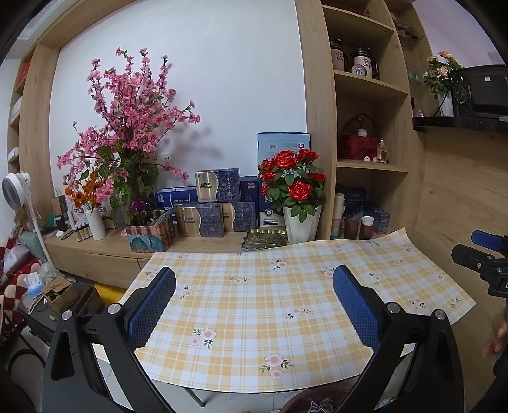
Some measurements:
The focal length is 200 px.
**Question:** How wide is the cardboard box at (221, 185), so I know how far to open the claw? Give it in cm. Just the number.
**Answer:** 21.2

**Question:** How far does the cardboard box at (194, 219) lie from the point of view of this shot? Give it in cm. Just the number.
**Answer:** 95.4

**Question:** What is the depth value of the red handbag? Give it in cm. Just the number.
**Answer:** 86.0

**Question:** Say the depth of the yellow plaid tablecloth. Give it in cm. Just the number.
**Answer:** 45.1

